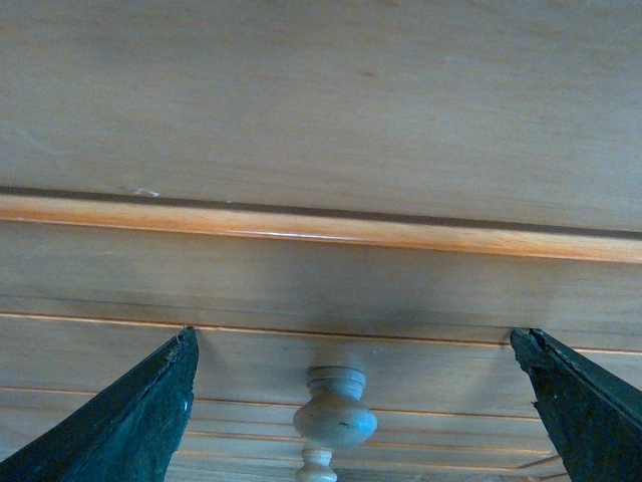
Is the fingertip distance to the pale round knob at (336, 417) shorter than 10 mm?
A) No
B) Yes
A) No
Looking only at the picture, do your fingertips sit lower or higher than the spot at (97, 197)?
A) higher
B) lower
B) lower
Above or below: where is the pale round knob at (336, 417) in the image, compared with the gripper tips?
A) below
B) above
A) below
